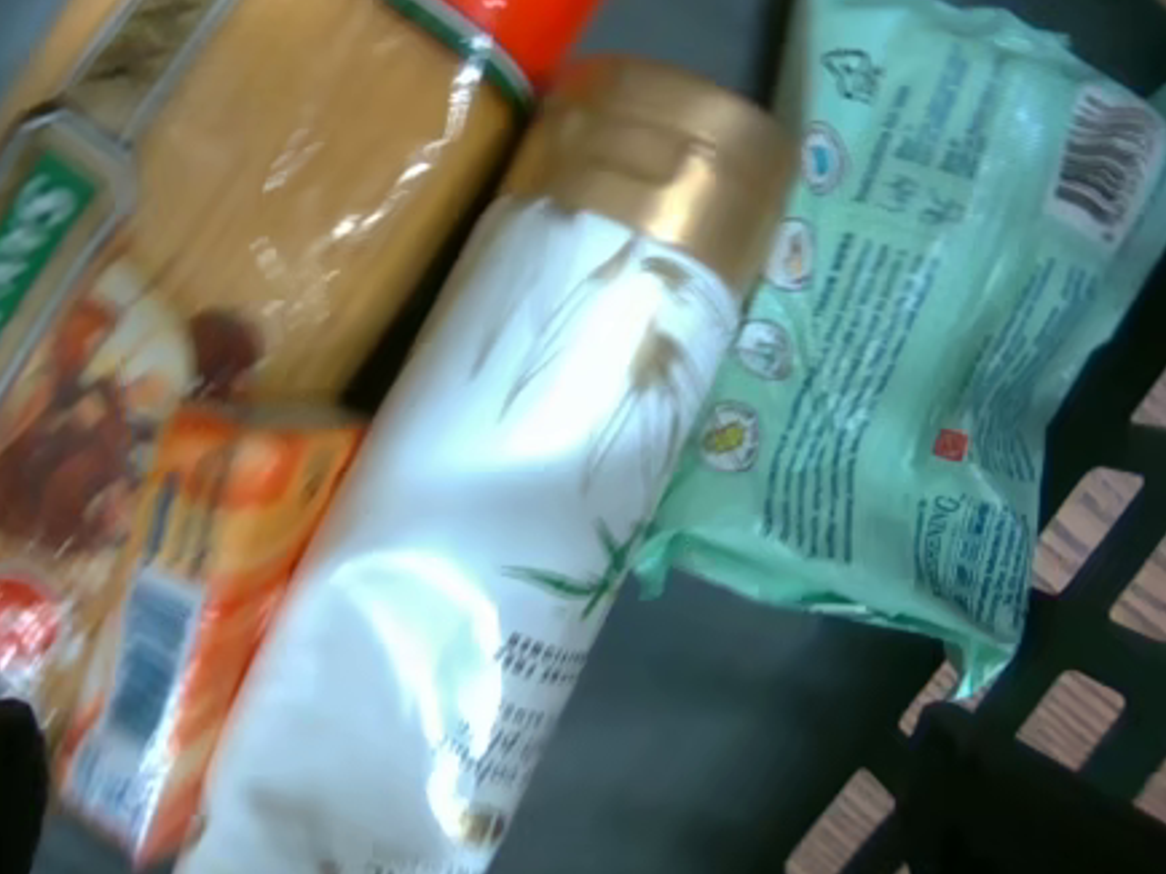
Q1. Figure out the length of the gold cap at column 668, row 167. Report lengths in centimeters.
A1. 4.2

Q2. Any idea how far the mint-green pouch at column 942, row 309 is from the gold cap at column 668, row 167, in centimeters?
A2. 5.9

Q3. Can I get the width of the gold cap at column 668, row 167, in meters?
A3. 0.026

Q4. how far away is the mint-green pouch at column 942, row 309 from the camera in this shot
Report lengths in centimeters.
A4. 15.2

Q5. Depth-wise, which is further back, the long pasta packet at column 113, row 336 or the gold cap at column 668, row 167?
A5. long pasta packet

